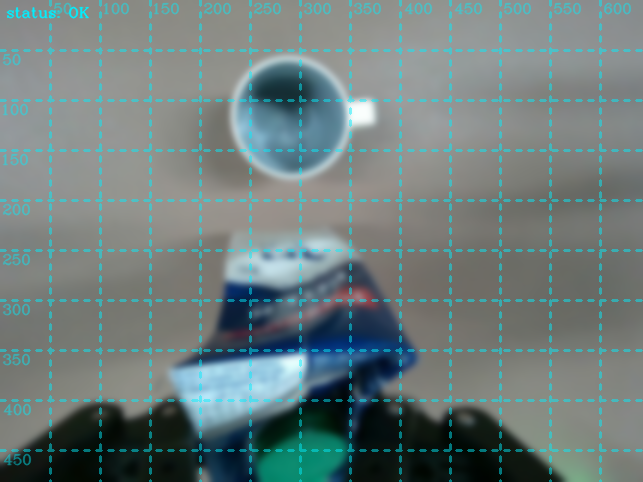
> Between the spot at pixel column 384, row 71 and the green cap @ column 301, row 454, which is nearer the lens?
The green cap @ column 301, row 454
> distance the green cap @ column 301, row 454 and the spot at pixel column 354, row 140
304 millimeters
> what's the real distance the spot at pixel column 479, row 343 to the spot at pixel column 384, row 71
308 millimeters
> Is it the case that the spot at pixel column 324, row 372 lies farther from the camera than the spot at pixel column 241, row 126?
Nope
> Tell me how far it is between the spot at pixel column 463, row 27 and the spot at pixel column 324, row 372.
375 millimeters
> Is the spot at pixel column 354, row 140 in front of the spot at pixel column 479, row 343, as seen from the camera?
Yep
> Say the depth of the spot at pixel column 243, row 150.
259 millimeters
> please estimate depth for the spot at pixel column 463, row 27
363 millimeters
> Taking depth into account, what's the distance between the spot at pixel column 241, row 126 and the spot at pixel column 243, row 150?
50 millimeters
